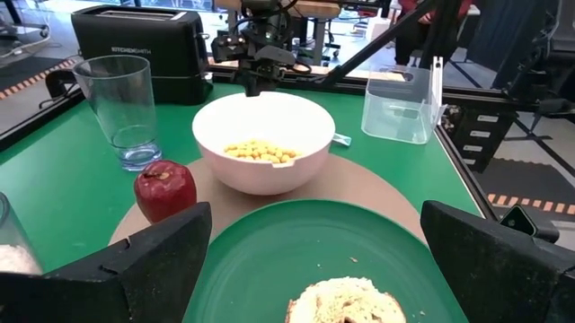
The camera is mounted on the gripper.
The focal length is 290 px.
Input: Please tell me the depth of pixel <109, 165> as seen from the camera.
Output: About 44.0 cm.
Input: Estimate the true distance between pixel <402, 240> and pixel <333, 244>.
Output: About 7.5 cm.
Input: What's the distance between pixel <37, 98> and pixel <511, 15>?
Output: About 462.3 cm.
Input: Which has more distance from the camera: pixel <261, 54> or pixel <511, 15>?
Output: Pixel <511, 15>.
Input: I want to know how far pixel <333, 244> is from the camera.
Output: About 32.9 cm.
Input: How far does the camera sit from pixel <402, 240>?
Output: About 31.6 cm.
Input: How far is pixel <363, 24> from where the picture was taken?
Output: About 369.9 cm.
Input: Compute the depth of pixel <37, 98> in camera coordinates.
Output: About 233.8 cm.
